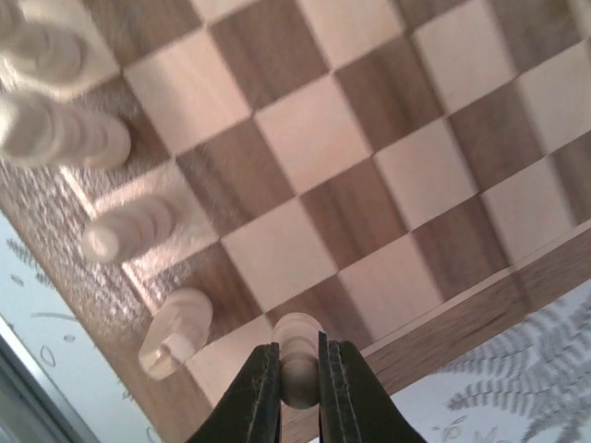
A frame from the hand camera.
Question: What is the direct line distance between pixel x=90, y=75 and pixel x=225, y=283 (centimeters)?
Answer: 7.9 cm

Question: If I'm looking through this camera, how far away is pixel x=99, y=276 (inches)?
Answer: 5.2 in

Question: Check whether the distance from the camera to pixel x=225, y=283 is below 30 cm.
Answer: yes

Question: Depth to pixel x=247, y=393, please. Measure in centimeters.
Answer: 6.7 cm

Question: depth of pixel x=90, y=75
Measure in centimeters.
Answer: 12.3 cm

